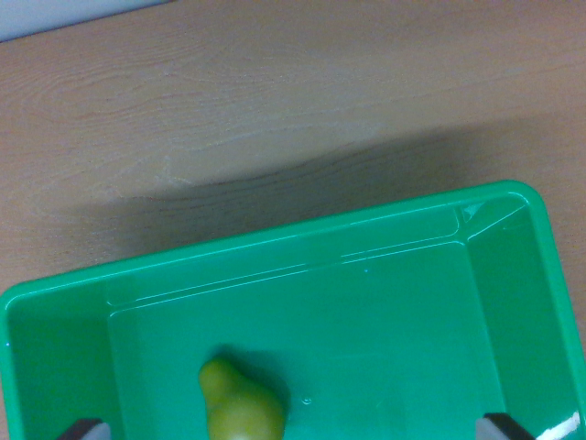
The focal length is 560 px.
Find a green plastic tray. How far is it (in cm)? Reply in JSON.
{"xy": [406, 320], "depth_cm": 51.1}
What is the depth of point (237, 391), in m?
0.466
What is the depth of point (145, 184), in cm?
54.8
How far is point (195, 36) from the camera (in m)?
0.556
